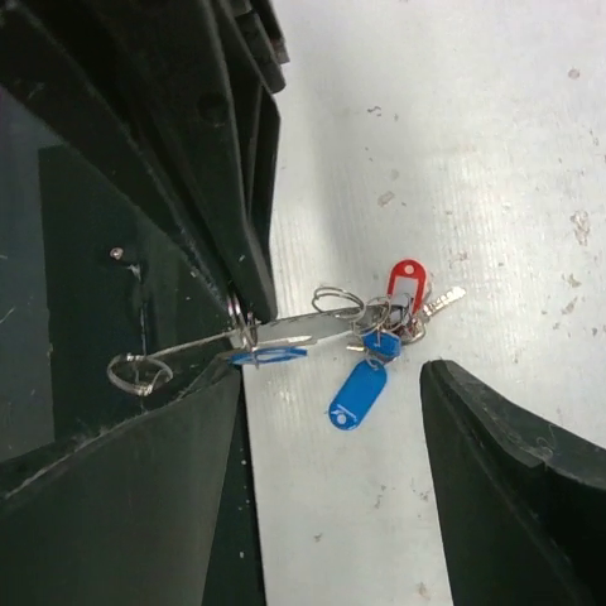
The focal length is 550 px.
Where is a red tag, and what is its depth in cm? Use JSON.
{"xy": [409, 272], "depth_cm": 35.2}
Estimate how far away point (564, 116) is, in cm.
35.0
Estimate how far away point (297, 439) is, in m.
0.352
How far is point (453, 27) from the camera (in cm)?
36.7
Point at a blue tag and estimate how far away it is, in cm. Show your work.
Position in the image: (365, 384)
Opposite edges: (337, 426), (379, 362)
Size in the image = sqrt((379 - 337)**2 + (426 - 362)**2) = 77 px
Physical size ~ 4.7 cm
Depth = focal length * physical size / size in the image = 550 * 4.7 / 77 = 33.6 cm
